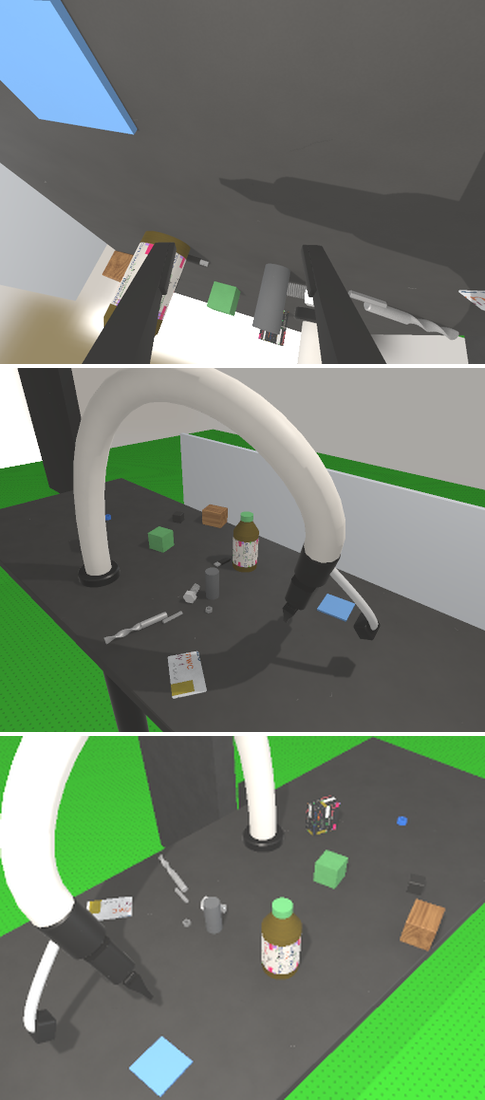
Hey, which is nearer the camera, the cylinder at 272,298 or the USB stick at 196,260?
cylinder
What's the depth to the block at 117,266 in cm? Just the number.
49.4
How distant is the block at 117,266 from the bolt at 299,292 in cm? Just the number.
36.1
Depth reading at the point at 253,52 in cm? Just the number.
8.4
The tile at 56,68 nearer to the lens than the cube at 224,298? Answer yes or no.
Yes
